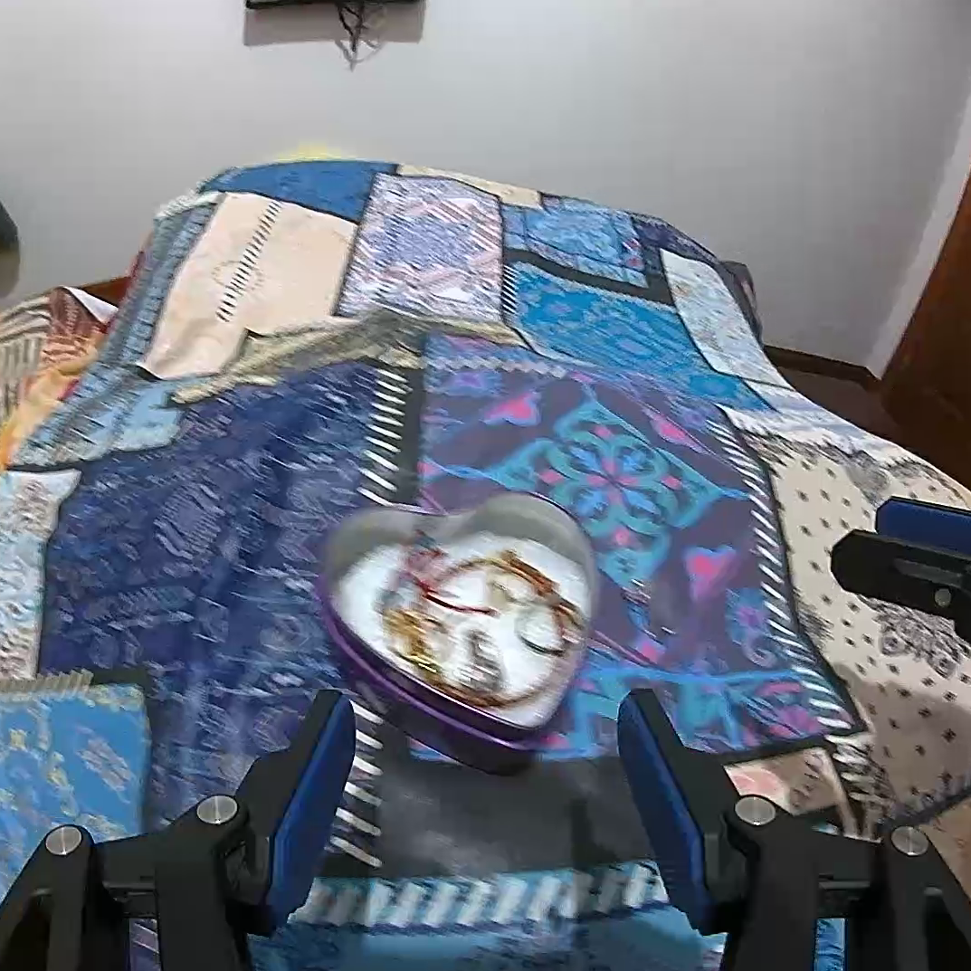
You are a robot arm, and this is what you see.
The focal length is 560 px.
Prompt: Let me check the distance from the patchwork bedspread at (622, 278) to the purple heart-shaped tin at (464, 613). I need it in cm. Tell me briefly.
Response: Roughly 59.0cm.

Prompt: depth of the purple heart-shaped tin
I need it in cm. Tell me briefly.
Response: Roughly 18.6cm from the viewpoint.

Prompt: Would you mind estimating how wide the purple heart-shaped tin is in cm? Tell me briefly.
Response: Looks like 9.2cm.

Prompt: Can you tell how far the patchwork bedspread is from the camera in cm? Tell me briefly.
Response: Estimated at 61.4cm.

